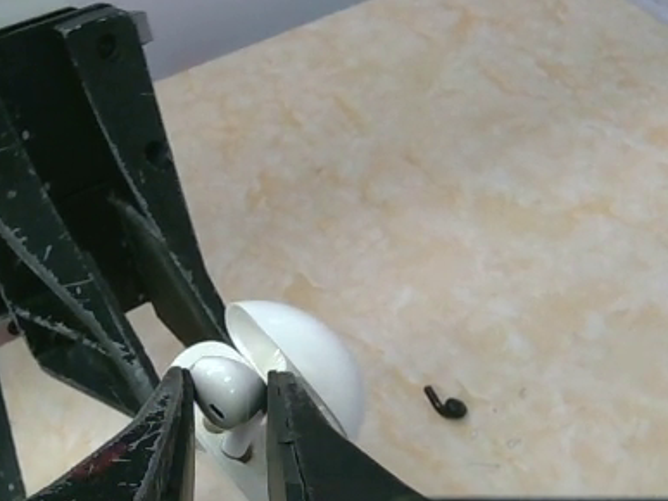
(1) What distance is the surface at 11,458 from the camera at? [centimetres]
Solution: about 45.6 centimetres
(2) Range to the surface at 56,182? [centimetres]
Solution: about 20.2 centimetres
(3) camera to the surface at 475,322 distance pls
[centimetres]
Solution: about 51.0 centimetres
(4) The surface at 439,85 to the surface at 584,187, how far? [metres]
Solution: about 0.178 metres
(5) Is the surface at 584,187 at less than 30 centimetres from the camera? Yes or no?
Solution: no
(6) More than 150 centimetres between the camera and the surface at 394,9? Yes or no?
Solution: no
